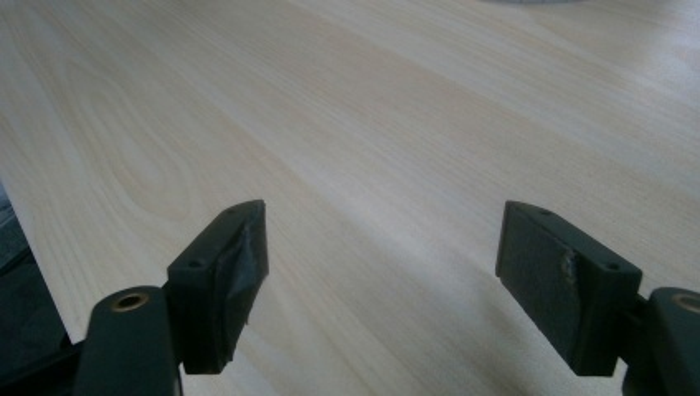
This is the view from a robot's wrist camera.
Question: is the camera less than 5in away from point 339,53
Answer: Nope

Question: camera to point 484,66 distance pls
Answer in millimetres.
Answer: ~168mm

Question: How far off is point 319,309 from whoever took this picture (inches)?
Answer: ~5.1in

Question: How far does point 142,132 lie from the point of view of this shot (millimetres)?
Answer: ~192mm

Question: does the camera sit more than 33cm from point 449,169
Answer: Nope

